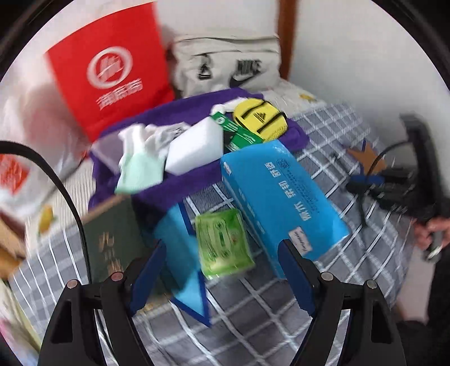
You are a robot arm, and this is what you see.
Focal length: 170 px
How far is the yellow pouch near column 255, row 115 away from the blue tissue pack near column 278, row 198?
18.8 cm
Which sits closer to the camera, the small green packet near column 224, row 250 or the yellow pouch, in this frame?
The small green packet
Verify: width of the small green packet near column 224, row 250 > 2.8 cm? Yes or no?
Yes
At what distance from the camera does the blue tissue pack appear?
16.7 cm
